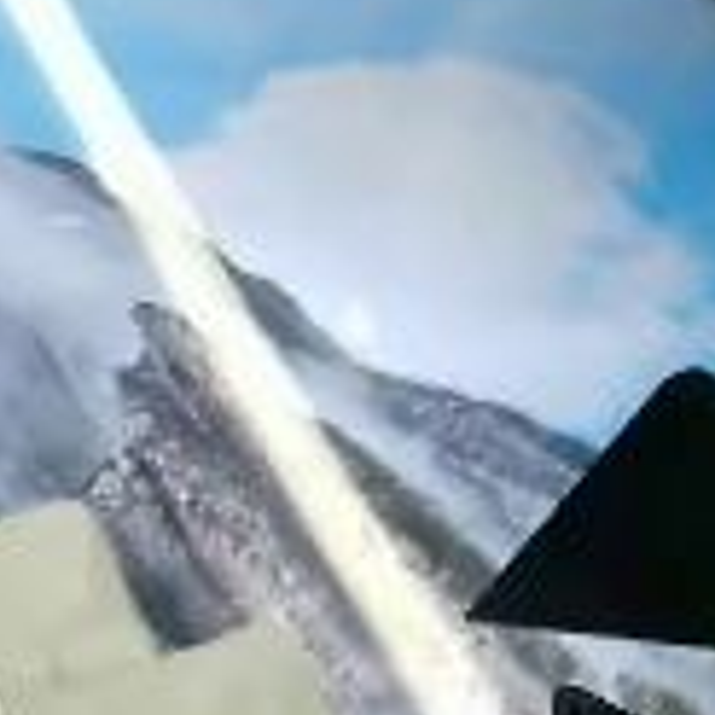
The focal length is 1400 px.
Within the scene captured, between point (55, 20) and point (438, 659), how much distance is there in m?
0.268

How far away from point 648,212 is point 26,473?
1.033 feet

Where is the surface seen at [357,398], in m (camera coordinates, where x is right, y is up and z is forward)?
(0.000, -0.013, 0.451)

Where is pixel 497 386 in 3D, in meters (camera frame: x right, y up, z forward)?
(0.047, -0.010, 0.484)

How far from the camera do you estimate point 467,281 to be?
51.3cm

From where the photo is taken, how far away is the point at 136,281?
0.439 m

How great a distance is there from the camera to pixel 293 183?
0.505 metres

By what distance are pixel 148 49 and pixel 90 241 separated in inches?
4.23

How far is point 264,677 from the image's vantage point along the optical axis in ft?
1.206

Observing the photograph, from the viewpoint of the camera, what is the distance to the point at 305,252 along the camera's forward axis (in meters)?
0.484

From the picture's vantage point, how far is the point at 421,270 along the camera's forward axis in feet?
1.658

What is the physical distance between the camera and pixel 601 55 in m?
0.658

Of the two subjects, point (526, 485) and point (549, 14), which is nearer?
point (526, 485)

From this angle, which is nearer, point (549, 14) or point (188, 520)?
point (188, 520)

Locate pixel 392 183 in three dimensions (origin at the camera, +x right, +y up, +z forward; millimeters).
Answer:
(13, 64, 530)

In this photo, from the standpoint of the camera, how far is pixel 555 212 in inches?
22.19

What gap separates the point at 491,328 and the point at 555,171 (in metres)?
0.108

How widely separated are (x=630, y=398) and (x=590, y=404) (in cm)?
2.0

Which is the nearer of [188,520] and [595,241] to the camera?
[188,520]

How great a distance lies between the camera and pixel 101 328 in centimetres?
42.0

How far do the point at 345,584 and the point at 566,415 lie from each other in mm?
125
